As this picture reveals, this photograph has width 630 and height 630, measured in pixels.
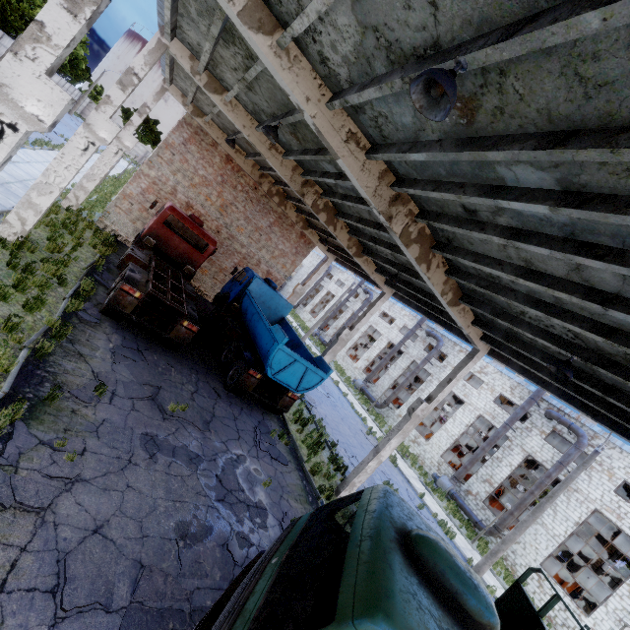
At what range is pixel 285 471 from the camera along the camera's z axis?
1068 cm

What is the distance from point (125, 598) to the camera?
459 cm

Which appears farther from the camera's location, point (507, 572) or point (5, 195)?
point (507, 572)

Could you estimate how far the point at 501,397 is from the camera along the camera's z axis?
38156 mm

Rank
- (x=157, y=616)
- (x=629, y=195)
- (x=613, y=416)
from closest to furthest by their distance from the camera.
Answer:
(x=629, y=195) < (x=157, y=616) < (x=613, y=416)

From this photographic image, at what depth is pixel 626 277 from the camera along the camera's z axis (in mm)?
4766

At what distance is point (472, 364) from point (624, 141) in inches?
385

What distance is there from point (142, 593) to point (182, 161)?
18.2m

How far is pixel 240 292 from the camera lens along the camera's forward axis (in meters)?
16.5

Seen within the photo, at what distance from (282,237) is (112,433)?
16.4 metres

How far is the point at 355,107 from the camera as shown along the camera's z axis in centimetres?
602

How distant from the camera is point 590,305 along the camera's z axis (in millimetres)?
5414

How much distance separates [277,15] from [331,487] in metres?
13.0

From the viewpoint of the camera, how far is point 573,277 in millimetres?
5641

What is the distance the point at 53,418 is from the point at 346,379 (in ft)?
99.4

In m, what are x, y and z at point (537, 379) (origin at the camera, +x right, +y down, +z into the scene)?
(7.22, 2.09, 10.20)

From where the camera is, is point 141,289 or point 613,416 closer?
point 613,416

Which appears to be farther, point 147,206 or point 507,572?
point 507,572

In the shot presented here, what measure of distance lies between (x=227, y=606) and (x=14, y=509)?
3.45 m

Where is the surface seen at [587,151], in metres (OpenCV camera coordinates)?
(2.76, -1.66, 3.20)

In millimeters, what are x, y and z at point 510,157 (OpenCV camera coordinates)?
(2475, -1989, 3990)

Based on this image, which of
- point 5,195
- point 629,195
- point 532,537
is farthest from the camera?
point 532,537

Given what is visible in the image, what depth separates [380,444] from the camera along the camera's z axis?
1180cm
